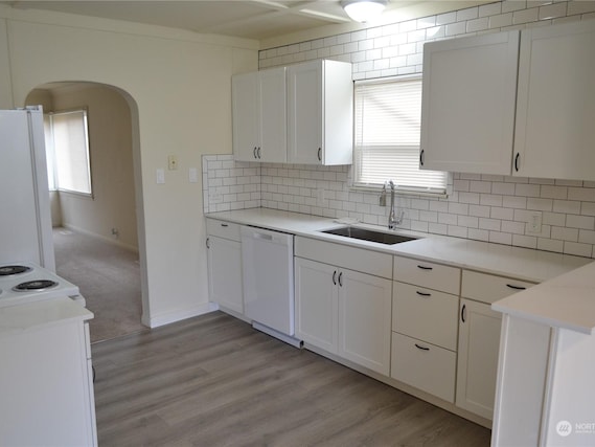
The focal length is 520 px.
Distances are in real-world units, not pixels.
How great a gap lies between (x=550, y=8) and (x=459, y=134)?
0.82m

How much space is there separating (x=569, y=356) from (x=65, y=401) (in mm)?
1938

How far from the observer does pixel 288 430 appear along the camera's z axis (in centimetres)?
282

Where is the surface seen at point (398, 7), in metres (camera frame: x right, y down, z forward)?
(0.68, -1.44, 3.47)

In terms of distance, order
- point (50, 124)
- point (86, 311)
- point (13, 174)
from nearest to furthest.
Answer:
point (86, 311)
point (13, 174)
point (50, 124)

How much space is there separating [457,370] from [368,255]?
0.83 metres

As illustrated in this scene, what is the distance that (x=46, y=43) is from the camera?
3.58 m

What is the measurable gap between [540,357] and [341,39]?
2947mm

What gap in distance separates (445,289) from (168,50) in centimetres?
286

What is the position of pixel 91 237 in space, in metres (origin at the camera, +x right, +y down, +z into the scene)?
(-3.22, 0.21, 8.13)

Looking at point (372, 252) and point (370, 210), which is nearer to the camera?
point (372, 252)

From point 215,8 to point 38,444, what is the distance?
2.77 meters

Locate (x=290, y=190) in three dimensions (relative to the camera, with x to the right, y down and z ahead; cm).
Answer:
(-7, -30, 464)

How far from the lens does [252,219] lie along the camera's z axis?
4204mm

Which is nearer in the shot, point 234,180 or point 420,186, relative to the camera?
point 420,186

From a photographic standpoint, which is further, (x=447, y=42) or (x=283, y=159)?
(x=283, y=159)

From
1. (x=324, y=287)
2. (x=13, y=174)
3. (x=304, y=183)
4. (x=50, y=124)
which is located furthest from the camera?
(x=50, y=124)

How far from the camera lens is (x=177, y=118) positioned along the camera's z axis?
14.0 feet

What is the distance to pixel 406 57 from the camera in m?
3.52

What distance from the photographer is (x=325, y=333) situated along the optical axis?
3591 mm

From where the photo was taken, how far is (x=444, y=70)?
117 inches

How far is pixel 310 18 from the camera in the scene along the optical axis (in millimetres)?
3822

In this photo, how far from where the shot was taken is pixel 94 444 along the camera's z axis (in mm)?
2261
